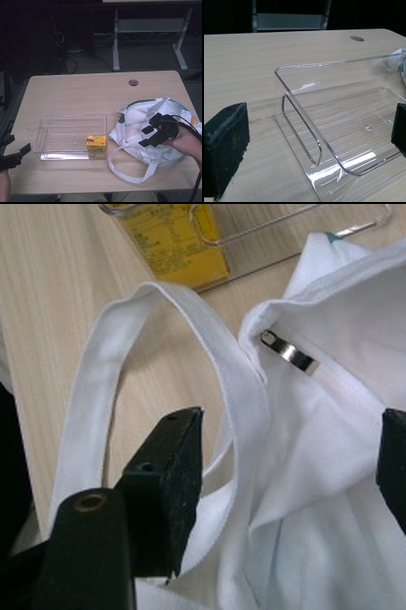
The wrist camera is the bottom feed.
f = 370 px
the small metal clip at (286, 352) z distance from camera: 17.8 centimeters
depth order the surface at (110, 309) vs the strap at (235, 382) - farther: The surface at (110, 309)
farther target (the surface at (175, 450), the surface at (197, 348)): The surface at (197, 348)
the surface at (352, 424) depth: 15.7 centimeters
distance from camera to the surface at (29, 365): 24.9 centimeters
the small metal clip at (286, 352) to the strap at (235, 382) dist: 4.8 centimeters
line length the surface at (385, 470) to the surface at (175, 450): 5.5 centimeters
